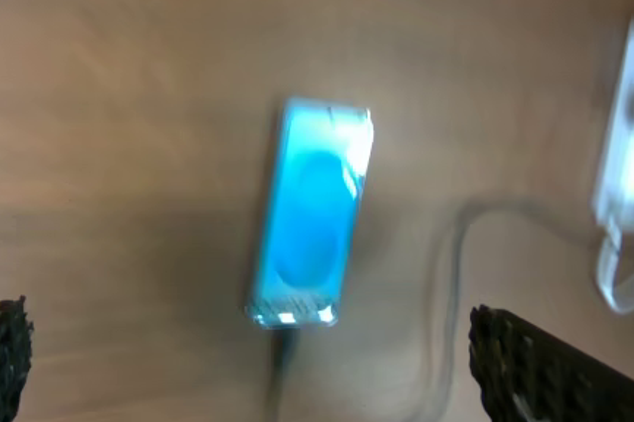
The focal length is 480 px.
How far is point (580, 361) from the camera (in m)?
0.07
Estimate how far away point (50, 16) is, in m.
0.22
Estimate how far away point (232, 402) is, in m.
0.32
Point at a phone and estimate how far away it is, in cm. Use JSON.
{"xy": [325, 131], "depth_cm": 30.4}
